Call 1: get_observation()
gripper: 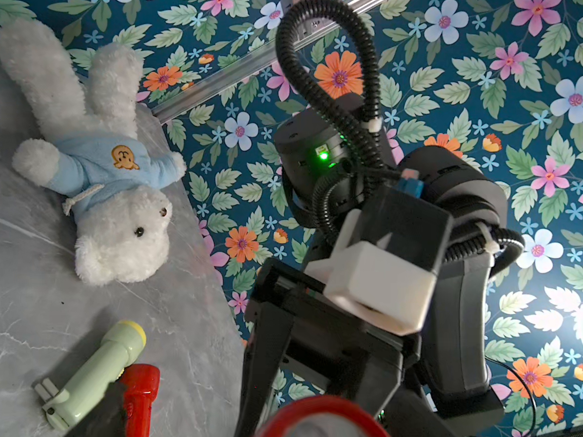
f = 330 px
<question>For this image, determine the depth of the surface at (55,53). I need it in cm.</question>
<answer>~35.1 cm</answer>
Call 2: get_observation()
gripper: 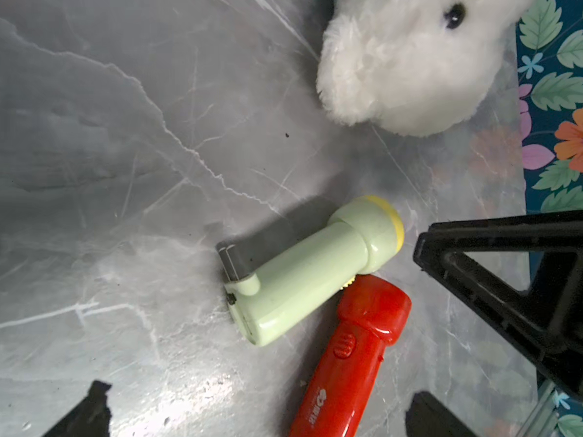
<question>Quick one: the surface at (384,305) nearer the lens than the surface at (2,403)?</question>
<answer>no</answer>
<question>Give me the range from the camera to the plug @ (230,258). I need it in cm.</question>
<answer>~17.6 cm</answer>
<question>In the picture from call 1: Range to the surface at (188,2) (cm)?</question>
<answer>~52.6 cm</answer>
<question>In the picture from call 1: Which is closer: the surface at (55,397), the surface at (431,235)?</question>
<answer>the surface at (431,235)</answer>
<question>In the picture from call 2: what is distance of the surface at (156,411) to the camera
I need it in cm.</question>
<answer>~15.8 cm</answer>
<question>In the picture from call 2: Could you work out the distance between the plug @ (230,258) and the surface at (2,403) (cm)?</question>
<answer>~11.0 cm</answer>
